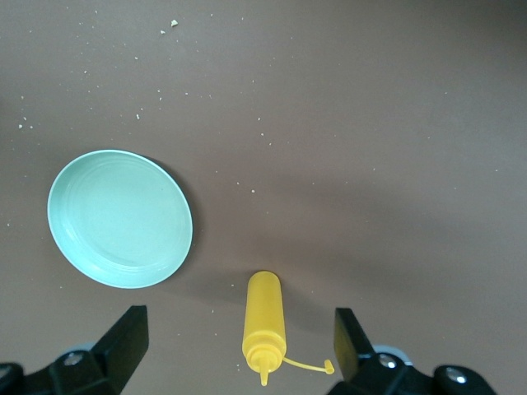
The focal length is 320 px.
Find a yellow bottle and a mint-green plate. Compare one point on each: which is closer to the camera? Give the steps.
Yellow bottle: pixel (264, 347), depth ~ 33.1 cm
Mint-green plate: pixel (119, 218), depth ~ 44.9 cm
Compare the depths: 33.1 < 44.9
Closer to the camera: yellow bottle
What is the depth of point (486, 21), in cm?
36.9
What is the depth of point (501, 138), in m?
0.405
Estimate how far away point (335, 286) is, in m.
0.470
